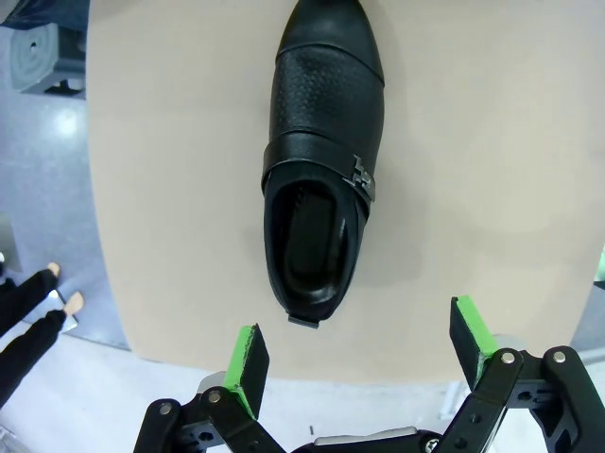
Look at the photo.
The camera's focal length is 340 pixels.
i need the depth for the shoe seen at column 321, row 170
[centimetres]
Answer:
around 21.2 cm
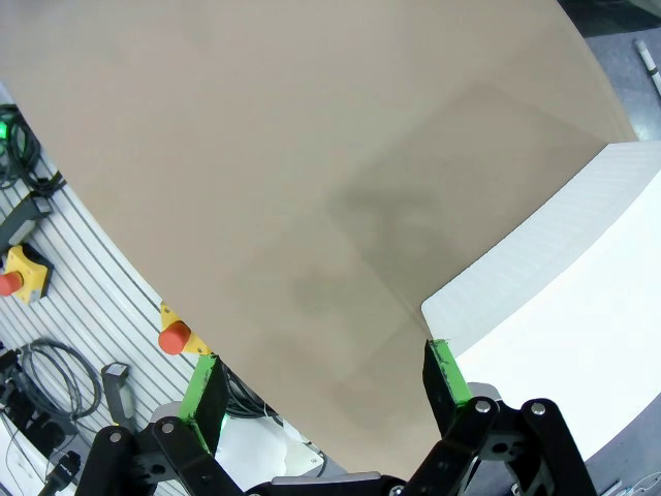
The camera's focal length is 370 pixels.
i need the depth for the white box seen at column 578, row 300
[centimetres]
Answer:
around 25.9 cm
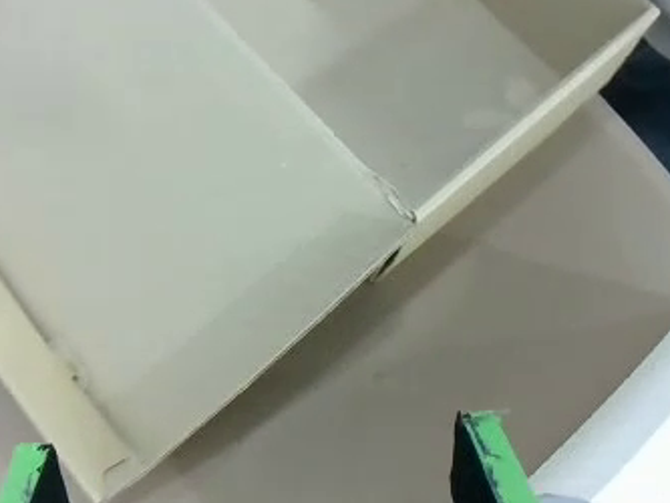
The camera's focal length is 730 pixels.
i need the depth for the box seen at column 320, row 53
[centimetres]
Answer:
around 48.0 cm
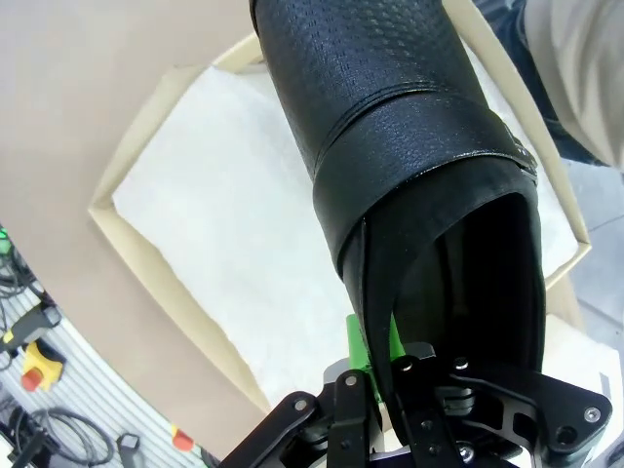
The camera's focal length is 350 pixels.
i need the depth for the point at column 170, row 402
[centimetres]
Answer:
around 45.9 cm
